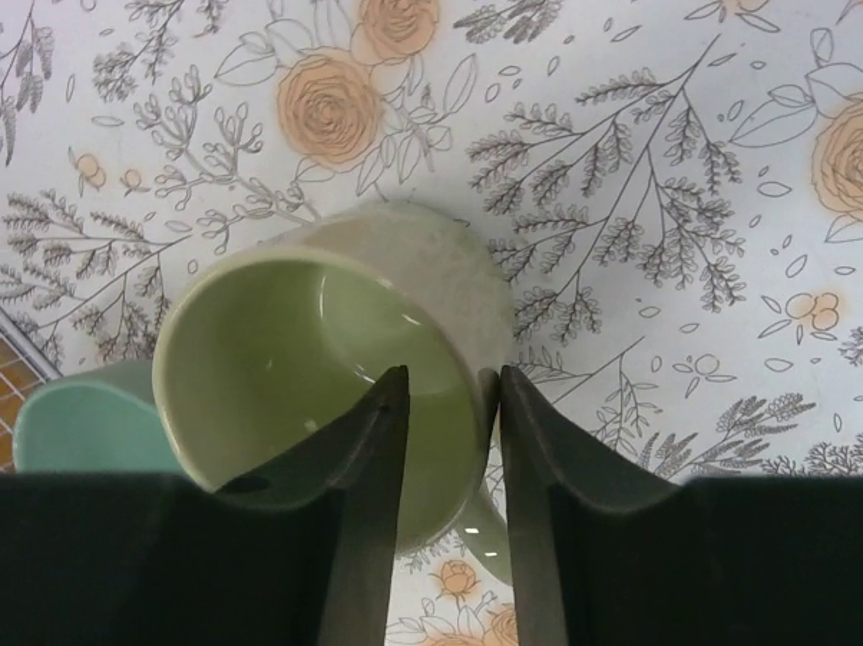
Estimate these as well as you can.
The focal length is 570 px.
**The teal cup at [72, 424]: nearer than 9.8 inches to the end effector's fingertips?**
Yes.

